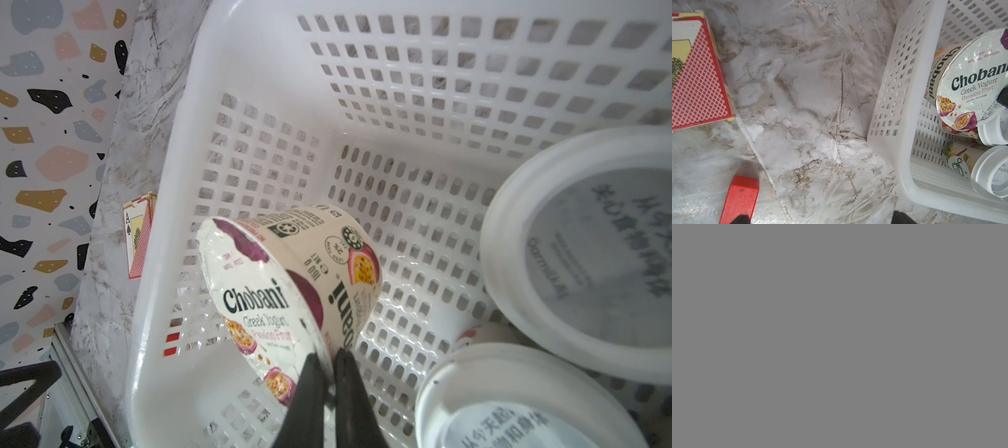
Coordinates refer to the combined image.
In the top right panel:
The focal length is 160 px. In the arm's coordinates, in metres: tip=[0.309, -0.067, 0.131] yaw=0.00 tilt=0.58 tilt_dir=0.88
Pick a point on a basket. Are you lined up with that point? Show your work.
Basket: pixel (889, 118)
Spot straight below the gripper: (786, 169)
Error right in the picture ≈ 0.097 m
Error up in the picture ≈ 0.058 m
Picture right, in the arm's axes = (cos(yaw), sin(yaw)) = (cos(0.00), sin(0.00)) = (1.000, 0.000)
Picture up, in the arm's axes = (-sin(yaw), cos(yaw)) = (0.000, 1.000)
Move = error right · picture right + error up · picture up = 0.097 · (1.000, 0.000) + 0.058 · (0.000, 1.000) = (0.097, 0.058) m
Target = tip + move = (0.309, -0.067) + (0.097, 0.058) = (0.406, -0.009) m
Length of the move = √(0.097² + 0.058²) = 0.113 m
Lined up (within 0.02 m)? 0.113 ≥ 0.02, so no
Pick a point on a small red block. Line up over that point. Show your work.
Small red block: pixel (742, 196)
Spot straight below the gripper: (786, 169)
Error right in the picture ≈ -0.048 m
Error up in the picture ≈ -0.014 m
Picture right, in the arm's axes = (cos(yaw), sin(yaw)) = (cos(0.00), sin(0.00)) = (1.000, 0.000)
Picture up, in the arm's axes = (-sin(yaw), cos(yaw)) = (0.000, 1.000)
Move = error right · picture right + error up · picture up = -0.048 · (1.000, 0.000) + (-0.014) · (0.000, 1.000) = (-0.048, -0.014) m
Target = tip + move = (0.309, -0.067) + (-0.048, -0.014) = (0.261, -0.081) m
Length of the move = √((-0.048)² + (-0.014)²) = 0.050 m
Already lined up (within 0.02 m)? 0.050 ≥ 0.02, so no
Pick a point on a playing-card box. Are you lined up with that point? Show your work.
Playing-card box: pixel (674, 73)
Spot straight below the gripper: (786, 169)
Error right in the picture ≈ -0.100 m
Error up in the picture ≈ 0.096 m
Picture right, in the arm's axes = (cos(yaw), sin(yaw)) = (cos(0.00), sin(0.00)) = (1.000, 0.000)
Picture up, in the arm's axes = (-sin(yaw), cos(yaw)) = (0.000, 1.000)
Move = error right · picture right + error up · picture up = -0.100 · (1.000, 0.000) + 0.096 · (0.000, 1.000) = (-0.100, 0.096) m
Target = tip + move = (0.309, -0.067) + (-0.100, 0.096) = (0.209, 0.029) m
Length of the move = √((-0.100)² + 0.096²) = 0.139 m
Lined up (within 0.02 m)? 0.139 ≥ 0.02, so no
